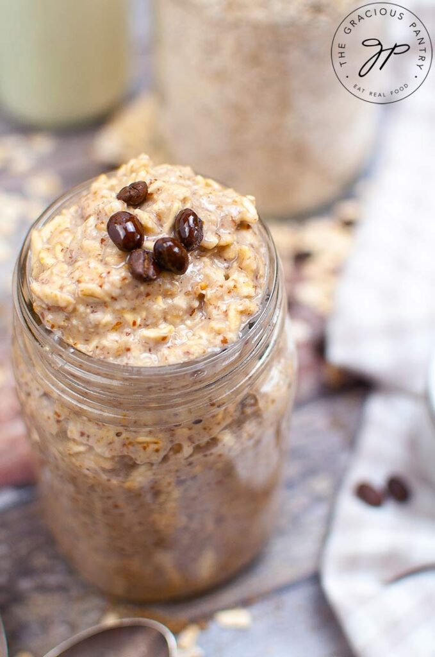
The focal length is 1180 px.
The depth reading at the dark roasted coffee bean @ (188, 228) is 312 millimeters.
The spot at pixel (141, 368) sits 307 millimeters from the camera.
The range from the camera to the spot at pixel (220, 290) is 319 millimeters.
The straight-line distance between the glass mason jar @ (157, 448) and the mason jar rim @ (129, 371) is 30 millimeters.
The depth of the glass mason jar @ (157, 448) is 326 millimeters.
